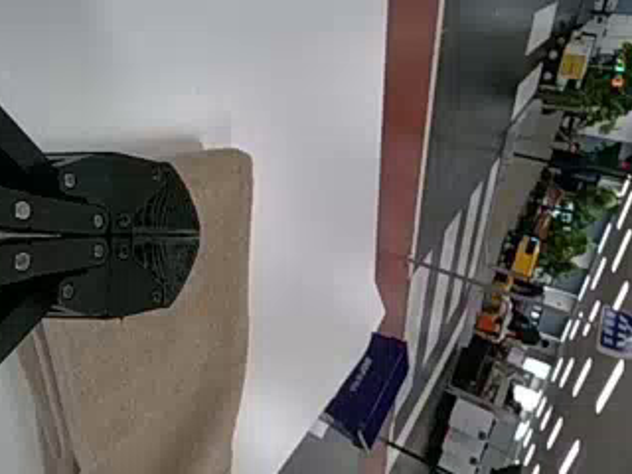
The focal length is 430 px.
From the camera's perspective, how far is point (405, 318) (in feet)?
14.268

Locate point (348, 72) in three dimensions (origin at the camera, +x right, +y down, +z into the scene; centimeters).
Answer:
(3.8, -19.1, 49.1)

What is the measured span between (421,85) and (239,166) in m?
3.009

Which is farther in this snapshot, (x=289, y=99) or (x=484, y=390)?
(x=484, y=390)

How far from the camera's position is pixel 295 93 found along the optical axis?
0.430 metres

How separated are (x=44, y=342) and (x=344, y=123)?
381 millimetres

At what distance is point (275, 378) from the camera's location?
1.883ft

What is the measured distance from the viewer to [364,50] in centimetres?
50.0

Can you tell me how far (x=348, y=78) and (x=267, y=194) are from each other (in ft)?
0.571

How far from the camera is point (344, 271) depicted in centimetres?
65.0

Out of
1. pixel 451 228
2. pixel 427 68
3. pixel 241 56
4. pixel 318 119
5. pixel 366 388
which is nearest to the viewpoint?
pixel 241 56

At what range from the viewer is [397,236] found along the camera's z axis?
354.1 cm

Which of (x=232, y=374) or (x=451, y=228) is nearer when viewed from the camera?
(x=232, y=374)

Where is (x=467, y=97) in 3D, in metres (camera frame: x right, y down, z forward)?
(1.468, -1.353, 4.052)

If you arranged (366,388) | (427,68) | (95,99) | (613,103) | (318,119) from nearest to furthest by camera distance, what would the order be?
(95,99), (318,119), (366,388), (427,68), (613,103)

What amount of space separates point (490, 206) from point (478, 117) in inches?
97.54

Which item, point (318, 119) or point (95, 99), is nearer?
point (95, 99)

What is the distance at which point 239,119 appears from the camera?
381 millimetres

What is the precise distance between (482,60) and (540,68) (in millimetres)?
4145

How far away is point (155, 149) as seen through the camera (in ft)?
1.054

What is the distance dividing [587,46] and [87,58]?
9.650 metres

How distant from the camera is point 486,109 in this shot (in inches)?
190.87

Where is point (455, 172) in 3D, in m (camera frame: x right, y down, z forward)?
(1.478, -0.681, 4.448)
